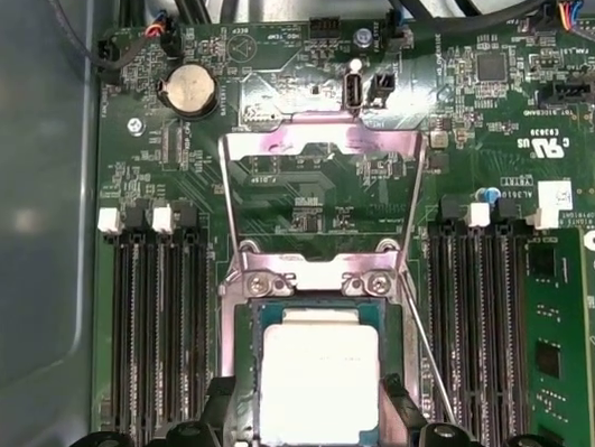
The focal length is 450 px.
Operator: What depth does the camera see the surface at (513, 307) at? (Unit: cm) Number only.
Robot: 17.0
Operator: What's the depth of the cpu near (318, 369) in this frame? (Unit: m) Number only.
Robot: 0.166
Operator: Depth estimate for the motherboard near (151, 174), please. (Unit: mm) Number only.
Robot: 180
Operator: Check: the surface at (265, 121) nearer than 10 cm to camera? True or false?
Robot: False
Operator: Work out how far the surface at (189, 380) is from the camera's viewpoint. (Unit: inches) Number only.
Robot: 6.8
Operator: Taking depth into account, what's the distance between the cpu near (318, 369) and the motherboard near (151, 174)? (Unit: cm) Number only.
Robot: 10.1
